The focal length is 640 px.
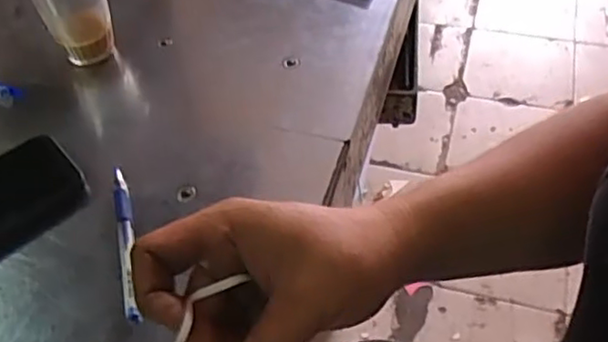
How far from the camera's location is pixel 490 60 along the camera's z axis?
1.696 meters

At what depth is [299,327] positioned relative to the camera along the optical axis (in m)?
0.300

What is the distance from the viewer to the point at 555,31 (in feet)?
5.675

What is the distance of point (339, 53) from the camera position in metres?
0.609

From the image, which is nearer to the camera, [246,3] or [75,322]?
[75,322]

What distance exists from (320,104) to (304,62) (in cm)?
5.8

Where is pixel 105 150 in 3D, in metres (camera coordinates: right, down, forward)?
(-0.167, -0.017, 0.543)

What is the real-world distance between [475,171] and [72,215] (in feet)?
1.026

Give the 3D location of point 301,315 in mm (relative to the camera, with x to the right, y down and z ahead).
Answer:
(-1, 66, 301)

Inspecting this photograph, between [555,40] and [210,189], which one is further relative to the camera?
[555,40]

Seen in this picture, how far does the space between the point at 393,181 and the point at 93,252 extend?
109.7 cm

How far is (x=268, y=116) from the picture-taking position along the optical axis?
0.559m

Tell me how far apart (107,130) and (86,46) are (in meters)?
0.095

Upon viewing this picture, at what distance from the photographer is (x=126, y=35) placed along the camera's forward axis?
0.634 meters

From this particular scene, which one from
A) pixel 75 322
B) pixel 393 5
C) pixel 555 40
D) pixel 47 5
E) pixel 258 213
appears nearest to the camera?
pixel 258 213

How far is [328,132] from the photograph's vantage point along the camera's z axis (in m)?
0.549

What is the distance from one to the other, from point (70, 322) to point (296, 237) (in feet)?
0.735

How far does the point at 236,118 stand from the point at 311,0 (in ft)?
0.601

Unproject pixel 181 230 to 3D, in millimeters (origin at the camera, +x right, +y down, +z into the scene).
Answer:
(-58, 28, 311)

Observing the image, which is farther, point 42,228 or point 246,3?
point 246,3

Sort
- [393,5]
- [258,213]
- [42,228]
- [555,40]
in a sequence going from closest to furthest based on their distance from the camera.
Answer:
1. [258,213]
2. [42,228]
3. [393,5]
4. [555,40]

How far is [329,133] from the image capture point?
0.549 meters

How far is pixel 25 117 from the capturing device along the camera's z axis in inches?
23.29
